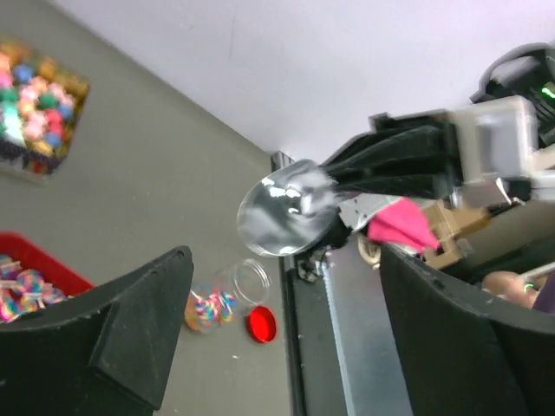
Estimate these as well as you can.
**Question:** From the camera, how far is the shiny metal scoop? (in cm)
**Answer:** 24.7

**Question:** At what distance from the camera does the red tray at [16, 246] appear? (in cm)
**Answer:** 34.7

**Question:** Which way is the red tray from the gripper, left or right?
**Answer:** left

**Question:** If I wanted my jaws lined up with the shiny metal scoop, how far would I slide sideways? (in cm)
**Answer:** right 0.3

